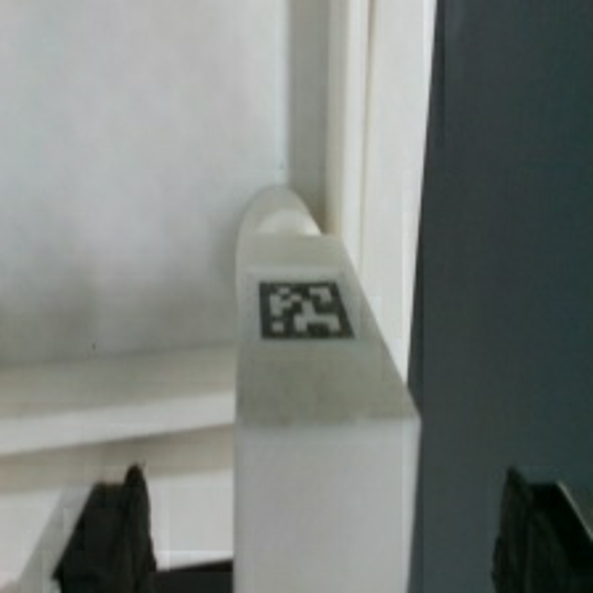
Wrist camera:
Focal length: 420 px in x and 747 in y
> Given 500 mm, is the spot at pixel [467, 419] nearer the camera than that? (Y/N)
Y.
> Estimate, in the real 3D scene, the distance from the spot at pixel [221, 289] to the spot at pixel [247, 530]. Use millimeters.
98
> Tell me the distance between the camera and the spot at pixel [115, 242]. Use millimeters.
157
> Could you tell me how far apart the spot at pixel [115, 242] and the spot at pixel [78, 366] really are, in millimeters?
30
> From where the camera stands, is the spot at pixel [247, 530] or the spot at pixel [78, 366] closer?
spot at pixel [247, 530]
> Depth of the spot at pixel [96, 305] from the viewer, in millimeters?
159
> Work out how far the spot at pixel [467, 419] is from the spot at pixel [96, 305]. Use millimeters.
168
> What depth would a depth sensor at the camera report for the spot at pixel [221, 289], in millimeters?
168
